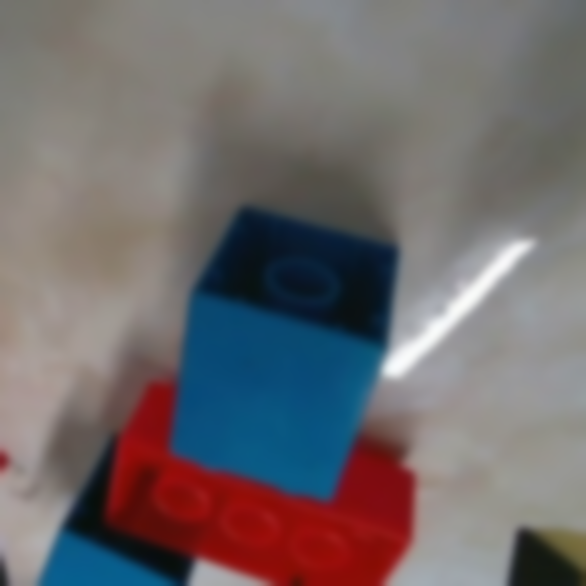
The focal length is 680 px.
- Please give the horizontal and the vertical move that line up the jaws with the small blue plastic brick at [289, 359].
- 0.5 cm right and 1.8 cm up
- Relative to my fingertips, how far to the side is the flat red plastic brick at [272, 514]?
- 0.3 cm right
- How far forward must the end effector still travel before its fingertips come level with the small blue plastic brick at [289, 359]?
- around 2.5 cm
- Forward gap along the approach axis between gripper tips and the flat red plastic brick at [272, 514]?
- around 4.1 cm
